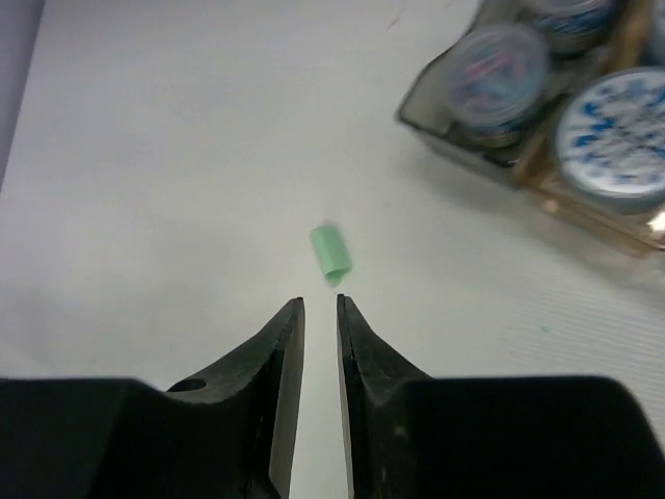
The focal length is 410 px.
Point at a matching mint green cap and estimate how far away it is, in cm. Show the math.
Location: (328, 246)
Opposite edges: (321, 226), (341, 279)
Size in the image = sqrt((341 - 321)^2 + (279 - 226)^2) = 57 px
Actual size ≈ 4.6 cm
Depth = focal length * actual size / size in the image = 410 * 4.6 / 57 = 33.1 cm
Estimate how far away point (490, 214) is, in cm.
28.0
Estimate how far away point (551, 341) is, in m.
0.25
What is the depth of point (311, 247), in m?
0.35
